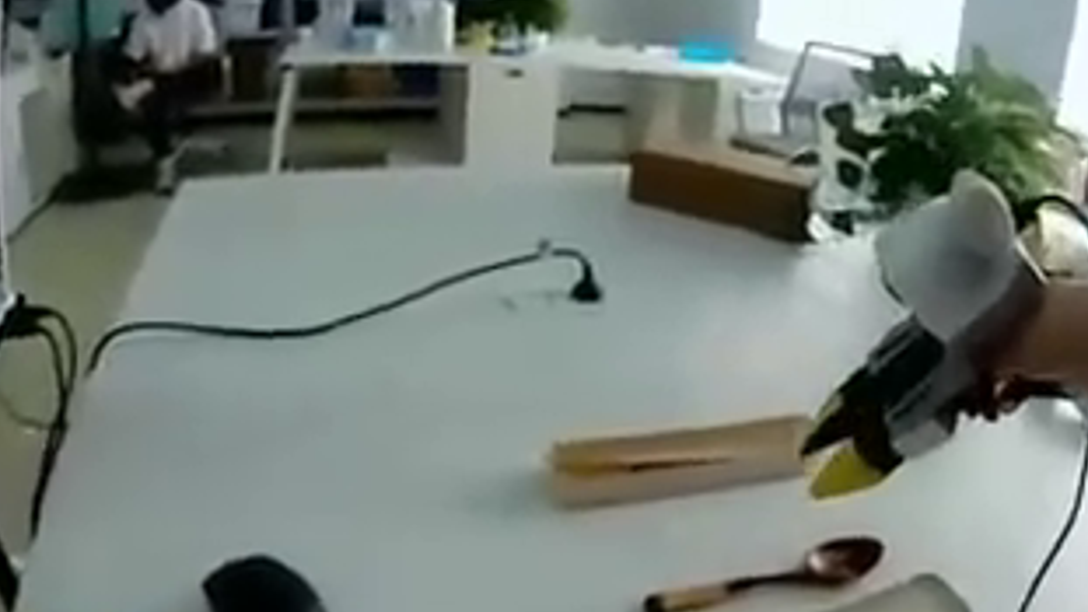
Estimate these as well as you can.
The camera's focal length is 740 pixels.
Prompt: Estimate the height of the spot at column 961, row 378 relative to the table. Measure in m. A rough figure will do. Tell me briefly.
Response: Its height is 0.19 metres.

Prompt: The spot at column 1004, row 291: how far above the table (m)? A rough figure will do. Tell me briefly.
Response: It's 0.25 metres up.

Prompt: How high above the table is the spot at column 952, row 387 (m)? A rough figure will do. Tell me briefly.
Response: Its height is 0.19 metres.

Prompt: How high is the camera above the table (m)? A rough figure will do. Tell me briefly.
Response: It's 0.36 metres up.

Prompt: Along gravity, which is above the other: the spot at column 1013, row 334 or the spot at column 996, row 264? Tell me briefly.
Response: The spot at column 996, row 264 is higher.

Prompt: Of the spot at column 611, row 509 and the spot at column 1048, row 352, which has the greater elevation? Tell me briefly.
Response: It's the spot at column 1048, row 352.

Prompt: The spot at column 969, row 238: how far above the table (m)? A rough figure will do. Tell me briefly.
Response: Its height is 0.27 metres.

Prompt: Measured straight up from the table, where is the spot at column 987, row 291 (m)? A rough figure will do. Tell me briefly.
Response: Its height is 0.25 metres.

